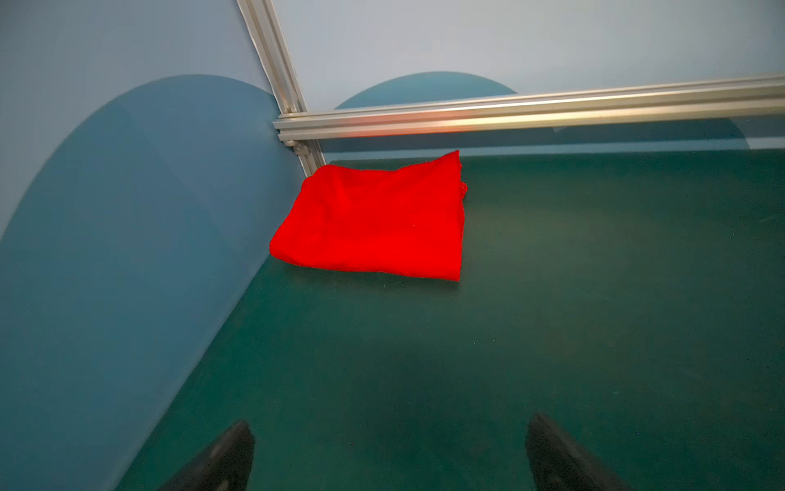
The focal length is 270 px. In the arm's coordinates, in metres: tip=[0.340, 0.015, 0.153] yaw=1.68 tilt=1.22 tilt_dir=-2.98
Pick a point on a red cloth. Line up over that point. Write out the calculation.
Red cloth: pixel (366, 220)
Spot straight below the gripper: (415, 472)
Error right in the image ~ -0.041 m
Error up in the image ~ 0.233 m
Image right, in the arm's axes = (cos(yaw), sin(yaw)) = (cos(1.68), sin(1.68)) = (-0.109, 0.994)
Image up, in the arm's axes = (-sin(yaw), cos(yaw)) = (-0.994, -0.109)
Move = error right * image right + error up * image up = -0.041 * (-0.109, 0.994) + 0.233 * (-0.994, -0.109) = (-0.227, -0.066) m
New position = tip + move = (0.340, 0.015) + (-0.227, -0.066) = (0.113, -0.051) m
Distance to move = sqrt((-0.227)**2 + (-0.066)**2) = 0.236 m
Lined up already (within 0.02 m)? 0.236 >= 0.02, so no
